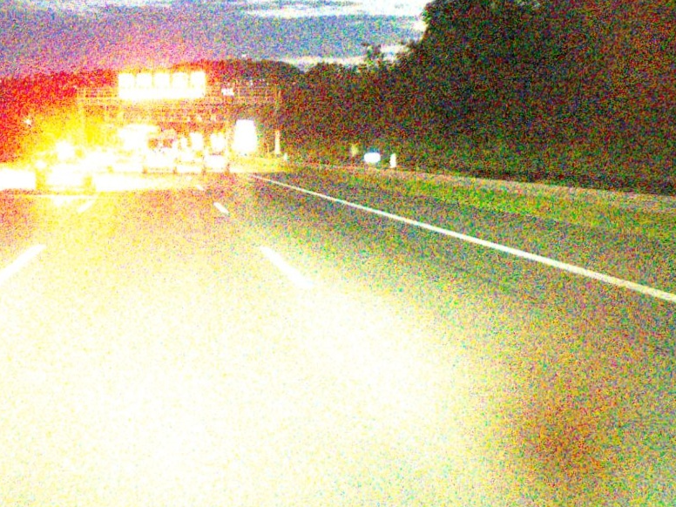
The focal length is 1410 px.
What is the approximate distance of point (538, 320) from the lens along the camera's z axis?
1329 cm

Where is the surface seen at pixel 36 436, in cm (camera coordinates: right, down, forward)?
(-160, 93, 745)

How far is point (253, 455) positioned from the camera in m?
7.13

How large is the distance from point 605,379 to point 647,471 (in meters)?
2.77

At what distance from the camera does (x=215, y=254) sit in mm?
20020

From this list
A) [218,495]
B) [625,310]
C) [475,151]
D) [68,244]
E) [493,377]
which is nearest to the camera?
[218,495]

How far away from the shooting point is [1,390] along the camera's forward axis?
873 centimetres

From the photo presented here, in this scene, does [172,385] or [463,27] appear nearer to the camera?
[172,385]

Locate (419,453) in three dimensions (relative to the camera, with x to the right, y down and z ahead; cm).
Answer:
(41, 97, 732)

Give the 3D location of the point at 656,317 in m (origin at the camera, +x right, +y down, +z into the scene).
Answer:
(3.01, 0.57, 13.85)

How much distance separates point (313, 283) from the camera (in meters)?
16.1

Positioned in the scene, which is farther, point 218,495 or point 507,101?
point 507,101

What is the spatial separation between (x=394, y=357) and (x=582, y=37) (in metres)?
38.6

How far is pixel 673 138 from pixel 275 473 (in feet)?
113

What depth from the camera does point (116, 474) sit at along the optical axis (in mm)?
6648

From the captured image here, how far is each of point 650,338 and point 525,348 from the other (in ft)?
4.65

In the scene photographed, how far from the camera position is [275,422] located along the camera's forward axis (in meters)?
8.05

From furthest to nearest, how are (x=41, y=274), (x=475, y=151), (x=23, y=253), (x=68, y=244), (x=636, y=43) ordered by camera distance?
1. (x=475, y=151)
2. (x=636, y=43)
3. (x=68, y=244)
4. (x=23, y=253)
5. (x=41, y=274)

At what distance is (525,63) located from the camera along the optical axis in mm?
51484

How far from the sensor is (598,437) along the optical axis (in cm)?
783

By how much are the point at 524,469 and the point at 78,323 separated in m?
5.88

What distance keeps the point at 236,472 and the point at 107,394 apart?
2121mm

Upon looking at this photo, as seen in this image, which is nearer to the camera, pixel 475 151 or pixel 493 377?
pixel 493 377
